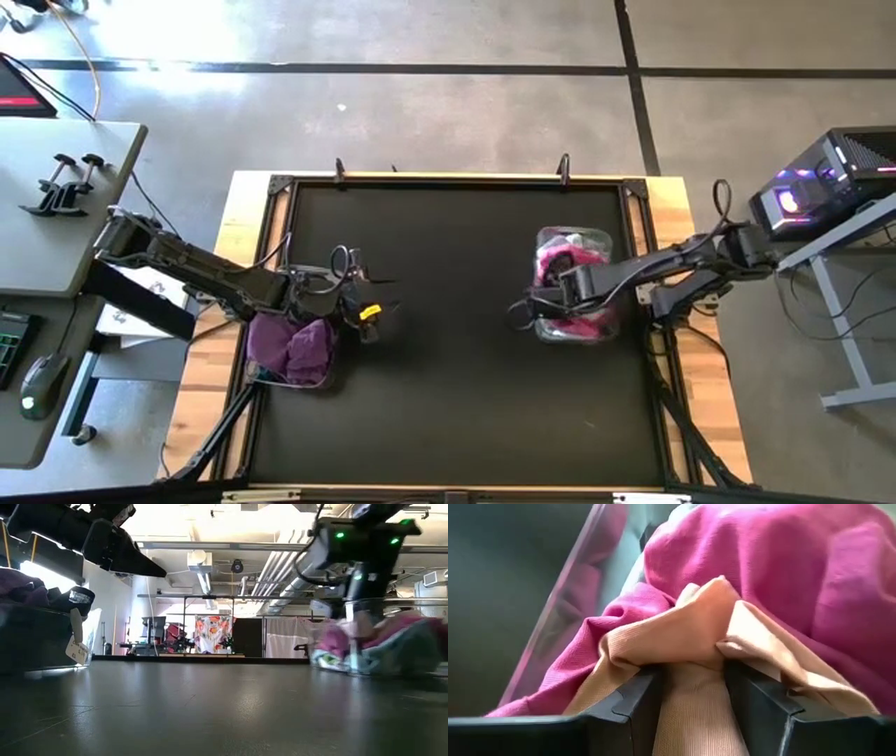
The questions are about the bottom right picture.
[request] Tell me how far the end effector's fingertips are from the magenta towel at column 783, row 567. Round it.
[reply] 6 centimeters
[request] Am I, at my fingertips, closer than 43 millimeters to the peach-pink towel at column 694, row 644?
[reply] yes
